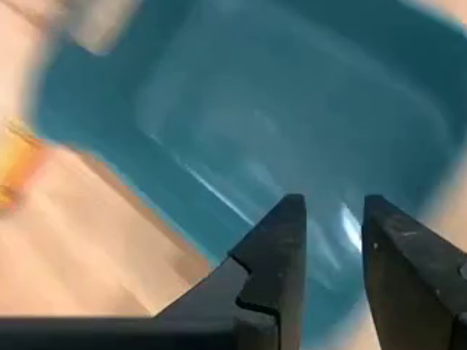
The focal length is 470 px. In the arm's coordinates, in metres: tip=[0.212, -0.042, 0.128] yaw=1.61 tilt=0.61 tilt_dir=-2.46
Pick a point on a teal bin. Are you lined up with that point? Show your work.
Teal bin: pixel (282, 84)
Where the gripper would land, going straight down: (424, 210)
Gap right in the picture ≈ -0.077 m
Gap up in the picture ≈ 0.070 m
Picture right, in the arm's axes = (cos(yaw), sin(yaw)) = (cos(1.61), sin(1.61)) = (-0.039, 0.999)
Picture up, in the arm's axes = (-sin(yaw), cos(yaw)) = (-0.999, -0.039)
Move = gap right × picture right + gap up × picture up = -0.077 × (-0.039, 0.999) + 0.070 × (-0.999, -0.039) = (-0.067, -0.080) m
Target = tip + move = (0.212, -0.042) + (-0.067, -0.080) = (0.145, -0.122) m
Distance to move = √((-0.067)² + (-0.080)²) = 0.104 m
Lined up (within 0.02 m)? 0.104 ≥ 0.02, so no
